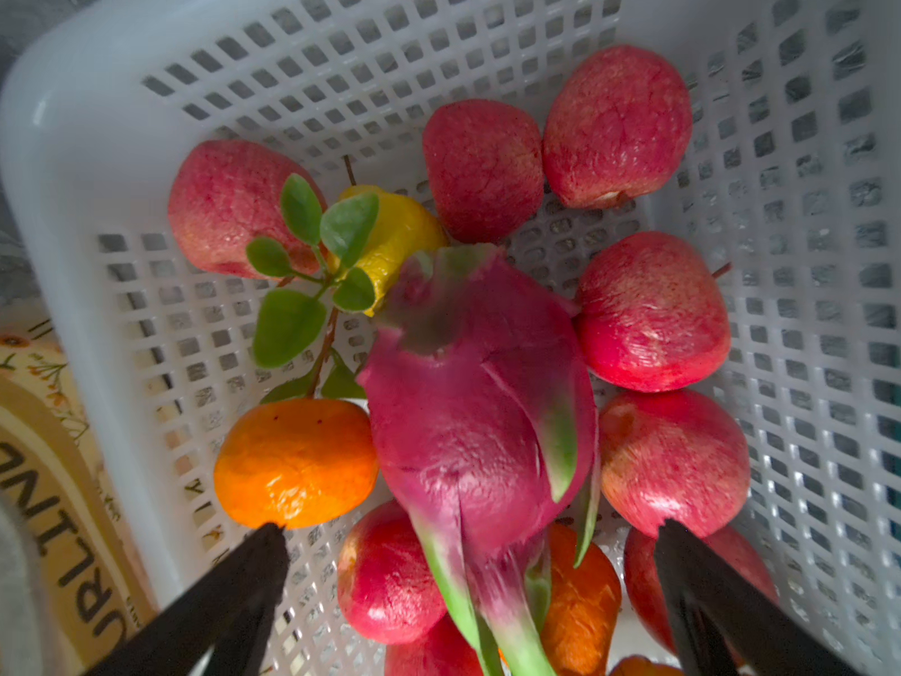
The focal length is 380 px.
Prompt: to reach the dragon fruit at (477, 398) the gripper should move how much each direction in its frame
Tell me briefly.
Response: Estimate: 3 mm right, 18 mm up and 32 mm forward.

Prompt: Align with the orange at (294, 463): left or right? Tell me briefly.
Response: Going by the photo, left.

Prompt: What forward distance along the tool axis separates the fingertips from the orange at (294, 463)? Answer in a sentence.
Response: The orange at (294, 463) is 43 mm ahead.

